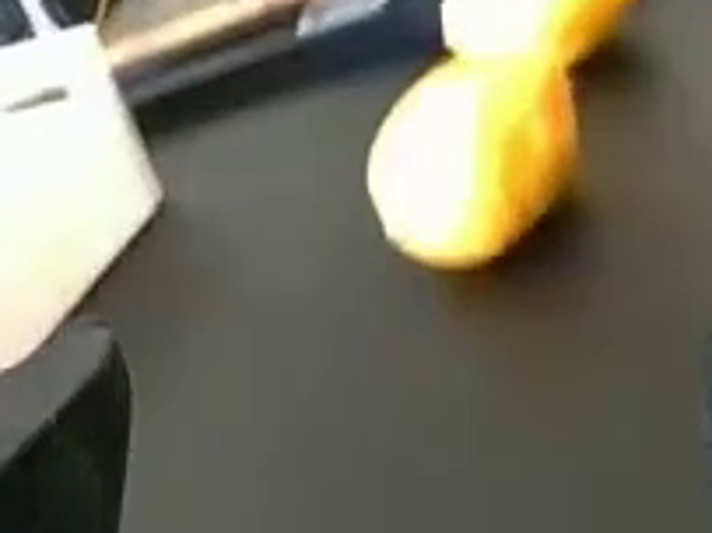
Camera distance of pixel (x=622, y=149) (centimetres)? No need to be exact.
Its depth is about 38 cm.
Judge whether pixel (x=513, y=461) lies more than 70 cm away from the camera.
no
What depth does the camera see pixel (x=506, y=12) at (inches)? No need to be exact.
17 in or so.
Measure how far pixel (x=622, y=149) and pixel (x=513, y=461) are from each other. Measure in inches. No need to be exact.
Somewhere around 5 in.
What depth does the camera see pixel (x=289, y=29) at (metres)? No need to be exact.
Its depth is about 0.59 m.
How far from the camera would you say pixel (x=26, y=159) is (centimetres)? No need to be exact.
Approximately 44 cm.
